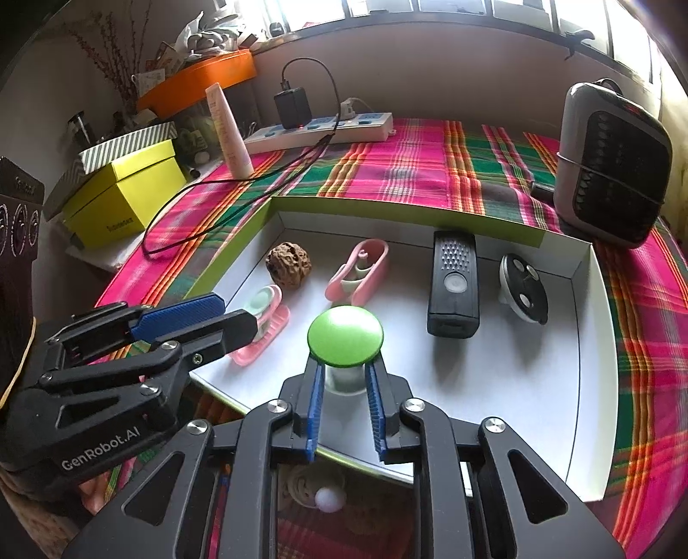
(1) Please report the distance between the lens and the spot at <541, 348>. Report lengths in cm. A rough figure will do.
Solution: approximately 12cm
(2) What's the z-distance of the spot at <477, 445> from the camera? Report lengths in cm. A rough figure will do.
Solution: approximately 6cm
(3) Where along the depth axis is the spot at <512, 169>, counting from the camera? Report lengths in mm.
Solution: approximately 237mm
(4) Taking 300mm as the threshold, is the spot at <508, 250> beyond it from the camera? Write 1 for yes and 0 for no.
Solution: 0
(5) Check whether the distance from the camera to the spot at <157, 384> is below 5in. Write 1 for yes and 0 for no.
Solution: 1
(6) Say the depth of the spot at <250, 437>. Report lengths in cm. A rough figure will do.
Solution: approximately 6cm
